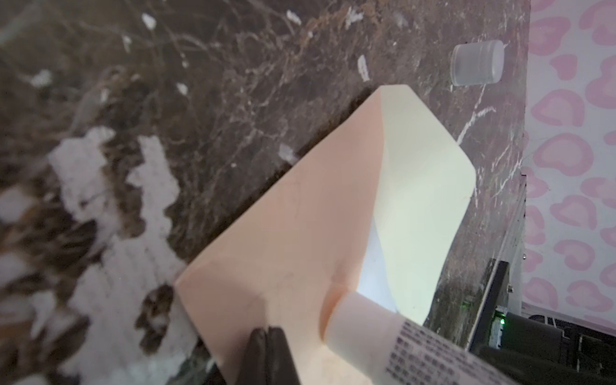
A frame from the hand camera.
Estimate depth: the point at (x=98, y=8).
Looks like 5 cm.
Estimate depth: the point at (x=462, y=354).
Looks like 11 cm.
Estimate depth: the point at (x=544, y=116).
Looks like 57 cm.
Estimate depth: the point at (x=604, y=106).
Looks like 53 cm.
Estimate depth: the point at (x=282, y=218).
Looks like 10 cm.
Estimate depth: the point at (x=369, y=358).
Looks like 12 cm.
